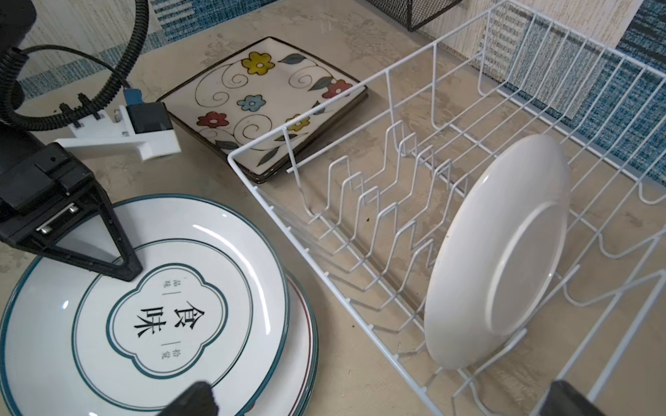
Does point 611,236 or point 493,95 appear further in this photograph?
point 493,95

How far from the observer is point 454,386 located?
12.14 inches

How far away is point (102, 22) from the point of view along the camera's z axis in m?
0.659

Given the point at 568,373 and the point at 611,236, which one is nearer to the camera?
the point at 568,373

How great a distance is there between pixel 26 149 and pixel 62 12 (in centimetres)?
46.9

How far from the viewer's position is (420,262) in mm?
380

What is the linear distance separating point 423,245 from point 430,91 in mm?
275

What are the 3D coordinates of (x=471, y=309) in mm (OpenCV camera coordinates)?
(98, 66, 225)

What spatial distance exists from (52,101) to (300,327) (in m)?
0.543

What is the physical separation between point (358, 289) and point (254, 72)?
357 millimetres

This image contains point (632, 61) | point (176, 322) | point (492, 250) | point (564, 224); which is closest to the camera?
point (492, 250)

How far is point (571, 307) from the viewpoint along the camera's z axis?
332mm

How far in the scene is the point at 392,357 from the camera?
22.4 centimetres

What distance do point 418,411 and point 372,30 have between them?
60.4 centimetres

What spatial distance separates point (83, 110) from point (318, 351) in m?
0.281

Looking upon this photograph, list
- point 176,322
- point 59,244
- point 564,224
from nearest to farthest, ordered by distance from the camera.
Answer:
point 564,224
point 59,244
point 176,322

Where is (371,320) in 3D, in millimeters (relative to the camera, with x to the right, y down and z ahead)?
(42, 110, 350)

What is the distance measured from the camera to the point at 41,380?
0.990 ft

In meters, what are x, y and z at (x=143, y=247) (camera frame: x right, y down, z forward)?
(-0.172, 0.035, 0.344)

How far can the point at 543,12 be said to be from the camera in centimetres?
45.9

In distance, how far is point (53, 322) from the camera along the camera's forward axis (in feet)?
1.045

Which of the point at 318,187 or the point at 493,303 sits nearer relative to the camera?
the point at 493,303

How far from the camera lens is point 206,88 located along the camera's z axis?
1.716 feet
